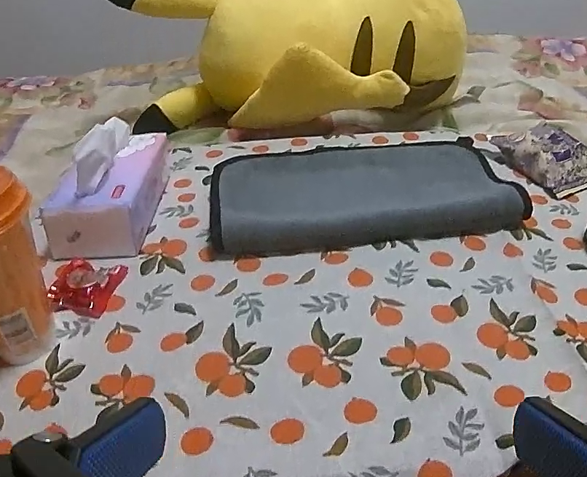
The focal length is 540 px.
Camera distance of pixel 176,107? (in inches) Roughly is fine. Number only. 31
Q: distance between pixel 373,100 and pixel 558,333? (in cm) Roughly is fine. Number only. 43
